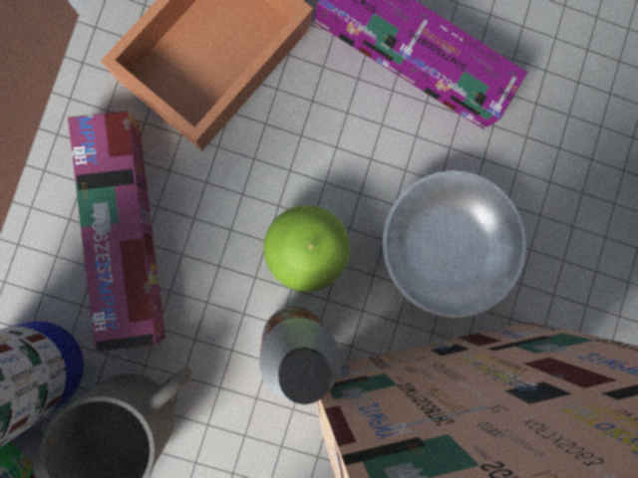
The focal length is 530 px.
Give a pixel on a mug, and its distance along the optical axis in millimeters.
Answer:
(113, 429), 442 millimeters

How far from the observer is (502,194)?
453 millimetres

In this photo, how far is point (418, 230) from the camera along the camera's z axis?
473mm

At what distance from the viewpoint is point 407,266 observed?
0.467 metres

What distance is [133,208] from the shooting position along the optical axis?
0.419 m

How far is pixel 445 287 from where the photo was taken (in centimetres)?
47.0

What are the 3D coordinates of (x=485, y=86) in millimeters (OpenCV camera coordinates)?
(141, -129, 449)

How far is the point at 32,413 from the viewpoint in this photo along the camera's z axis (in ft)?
1.167

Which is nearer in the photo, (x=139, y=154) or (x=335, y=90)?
(x=139, y=154)

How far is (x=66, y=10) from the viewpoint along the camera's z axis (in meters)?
1.089

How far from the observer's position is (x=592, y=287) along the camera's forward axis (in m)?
0.489

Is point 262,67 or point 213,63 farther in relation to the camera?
point 213,63

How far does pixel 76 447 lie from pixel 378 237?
299 millimetres

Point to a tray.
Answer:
[205, 57]

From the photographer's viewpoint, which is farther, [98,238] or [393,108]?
[393,108]

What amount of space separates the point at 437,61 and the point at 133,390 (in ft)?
1.176

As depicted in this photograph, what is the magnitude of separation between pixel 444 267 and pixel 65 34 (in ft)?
3.327

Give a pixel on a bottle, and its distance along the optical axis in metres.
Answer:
[302,362], 0.300 metres

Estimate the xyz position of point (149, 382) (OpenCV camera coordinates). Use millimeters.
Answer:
(-140, 118, 438)

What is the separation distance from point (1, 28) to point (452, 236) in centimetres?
85.9

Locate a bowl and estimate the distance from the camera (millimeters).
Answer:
(454,244), 475 millimeters
